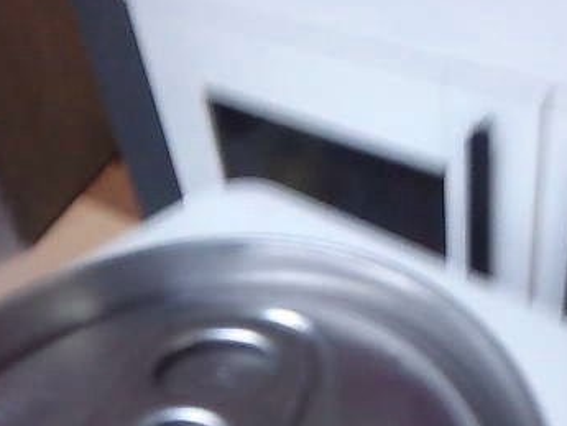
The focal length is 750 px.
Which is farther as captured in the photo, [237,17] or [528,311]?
[237,17]

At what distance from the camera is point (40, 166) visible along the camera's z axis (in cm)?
204.0

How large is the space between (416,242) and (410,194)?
4.4 cm

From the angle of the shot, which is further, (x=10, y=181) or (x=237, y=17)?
(x=10, y=181)

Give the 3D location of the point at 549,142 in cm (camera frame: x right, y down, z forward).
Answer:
(15.9, -4.3, 43.9)

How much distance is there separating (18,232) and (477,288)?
175.4 cm

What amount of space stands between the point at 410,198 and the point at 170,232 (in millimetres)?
188

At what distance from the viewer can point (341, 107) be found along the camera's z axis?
0.559 metres

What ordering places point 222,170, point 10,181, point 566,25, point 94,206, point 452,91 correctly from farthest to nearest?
point 94,206 → point 10,181 → point 222,170 → point 452,91 → point 566,25

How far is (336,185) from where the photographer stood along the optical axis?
0.610 meters

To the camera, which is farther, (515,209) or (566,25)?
(515,209)

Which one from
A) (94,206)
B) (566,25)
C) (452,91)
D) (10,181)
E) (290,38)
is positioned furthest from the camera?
(94,206)

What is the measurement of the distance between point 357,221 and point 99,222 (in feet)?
5.716

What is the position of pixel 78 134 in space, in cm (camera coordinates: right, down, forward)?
(-55.3, -21.1, 212.5)

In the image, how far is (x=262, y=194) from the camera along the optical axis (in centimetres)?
61.8

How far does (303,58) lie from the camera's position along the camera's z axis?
1.845 ft

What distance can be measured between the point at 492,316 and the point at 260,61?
10.91 inches

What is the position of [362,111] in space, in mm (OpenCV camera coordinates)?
(57, -74, 544)

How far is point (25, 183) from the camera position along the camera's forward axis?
2.016 metres

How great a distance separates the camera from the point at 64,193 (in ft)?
7.028

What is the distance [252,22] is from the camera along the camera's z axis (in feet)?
1.916

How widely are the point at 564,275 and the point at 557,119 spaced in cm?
11.2

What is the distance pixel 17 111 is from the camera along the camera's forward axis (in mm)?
1927
